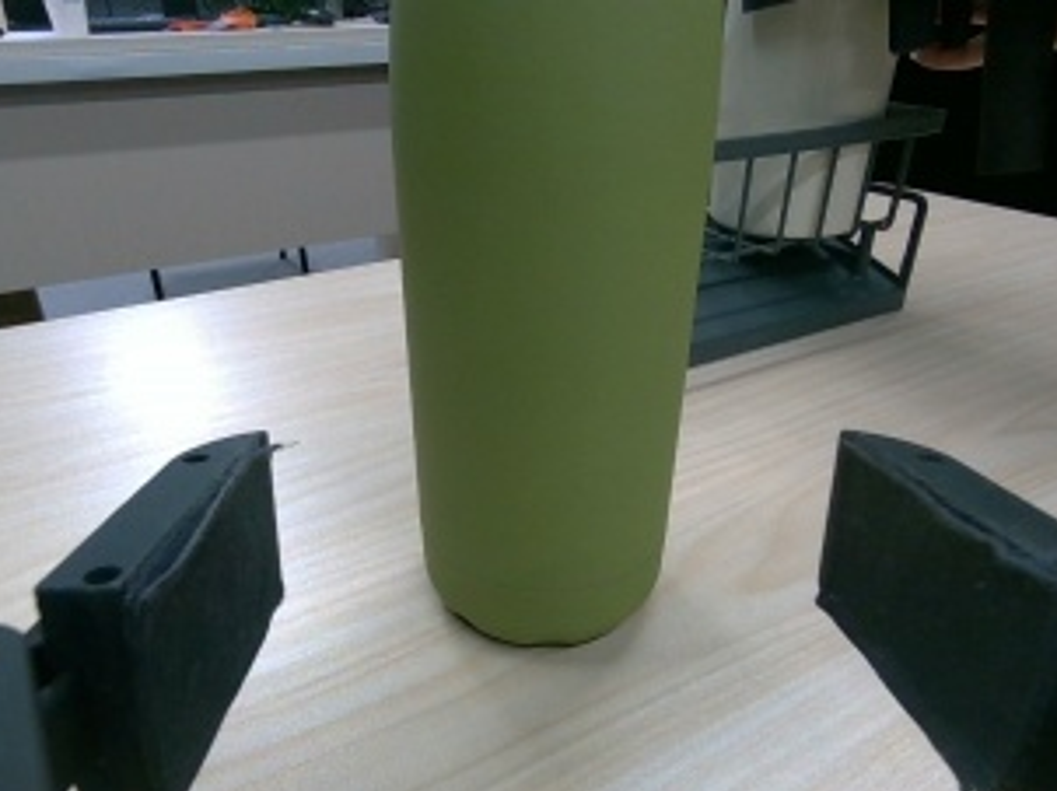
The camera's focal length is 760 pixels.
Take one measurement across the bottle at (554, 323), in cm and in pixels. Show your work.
True size ~ 6.7 cm
Endpoints: (407, 323), (691, 323)
Apparent size = 691 - 407 = 284 px
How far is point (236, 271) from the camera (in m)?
2.391
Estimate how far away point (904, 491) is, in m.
0.084
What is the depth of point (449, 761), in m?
0.183
